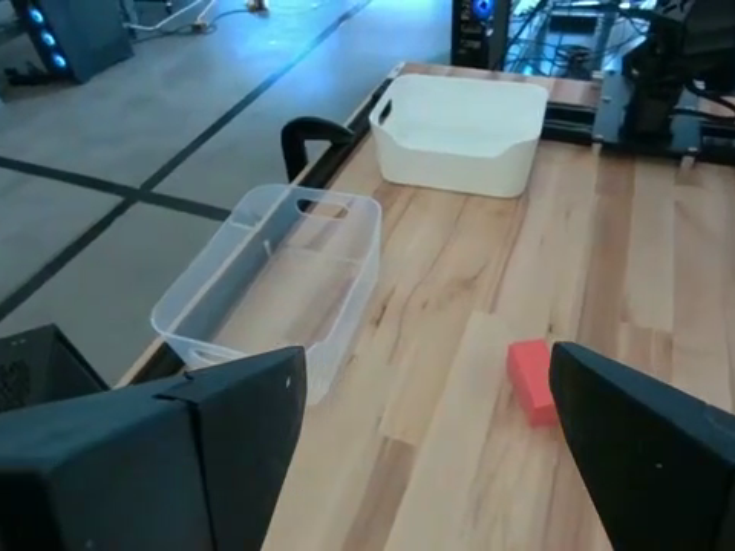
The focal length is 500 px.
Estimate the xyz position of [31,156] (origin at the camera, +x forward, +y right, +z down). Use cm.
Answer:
(250.4, -166.9, -59.0)

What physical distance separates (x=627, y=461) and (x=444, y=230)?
1.595 ft

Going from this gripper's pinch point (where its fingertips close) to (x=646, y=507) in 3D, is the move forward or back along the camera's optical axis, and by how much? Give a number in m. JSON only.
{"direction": "back", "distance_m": 0.037}

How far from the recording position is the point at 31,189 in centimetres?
229.7

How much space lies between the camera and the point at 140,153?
2.430m

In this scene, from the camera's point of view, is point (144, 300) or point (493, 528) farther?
point (144, 300)

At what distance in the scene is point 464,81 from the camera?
632 mm

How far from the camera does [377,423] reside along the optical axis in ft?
1.307

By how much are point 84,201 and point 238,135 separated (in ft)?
2.470

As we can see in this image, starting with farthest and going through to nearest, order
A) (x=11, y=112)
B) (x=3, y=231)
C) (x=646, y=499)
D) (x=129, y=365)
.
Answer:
(x=11, y=112)
(x=3, y=231)
(x=129, y=365)
(x=646, y=499)

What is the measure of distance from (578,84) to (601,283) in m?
0.419

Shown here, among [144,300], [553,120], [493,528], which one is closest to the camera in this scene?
[493,528]

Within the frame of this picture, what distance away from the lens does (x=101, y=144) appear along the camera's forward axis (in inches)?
99.83

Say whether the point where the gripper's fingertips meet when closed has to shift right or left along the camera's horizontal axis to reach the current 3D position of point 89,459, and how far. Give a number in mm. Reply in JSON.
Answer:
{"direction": "left", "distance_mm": 38}

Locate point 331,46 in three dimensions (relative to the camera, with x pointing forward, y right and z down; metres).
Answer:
(3.180, -0.227, -1.461)

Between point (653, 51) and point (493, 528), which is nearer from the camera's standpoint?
point (493, 528)

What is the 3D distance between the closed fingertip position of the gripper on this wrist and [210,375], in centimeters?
4.7

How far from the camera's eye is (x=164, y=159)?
2.376 m

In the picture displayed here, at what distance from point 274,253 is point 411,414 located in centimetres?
24.1

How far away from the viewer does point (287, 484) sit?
1.213 feet

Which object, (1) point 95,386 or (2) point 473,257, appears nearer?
(2) point 473,257

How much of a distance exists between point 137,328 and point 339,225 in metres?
1.296

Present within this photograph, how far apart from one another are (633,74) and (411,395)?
18.77 inches

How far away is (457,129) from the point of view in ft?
2.191

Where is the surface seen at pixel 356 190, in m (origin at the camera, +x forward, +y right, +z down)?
(0.618, -0.014, -0.105)

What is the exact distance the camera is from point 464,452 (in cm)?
37.4

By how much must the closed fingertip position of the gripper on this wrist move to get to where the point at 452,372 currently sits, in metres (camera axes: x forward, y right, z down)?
(0.316, 0.060, 0.063)
